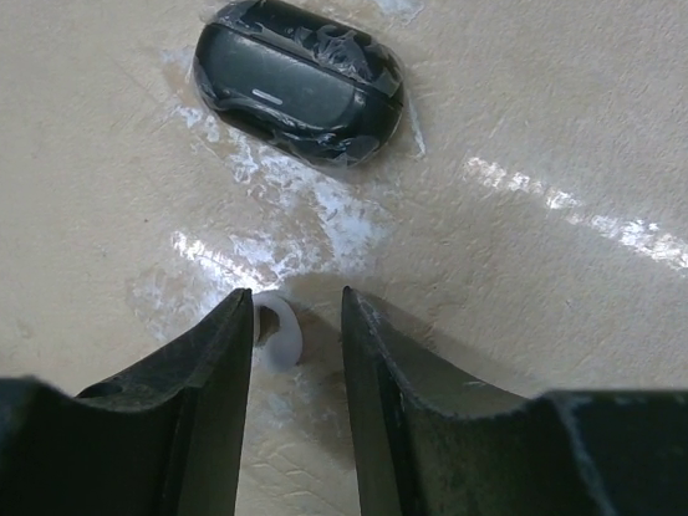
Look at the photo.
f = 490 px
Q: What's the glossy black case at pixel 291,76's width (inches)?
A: About 1.5 inches
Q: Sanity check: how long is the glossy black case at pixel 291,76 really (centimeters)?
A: About 6.4 centimeters
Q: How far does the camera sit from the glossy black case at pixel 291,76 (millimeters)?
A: About 133 millimeters
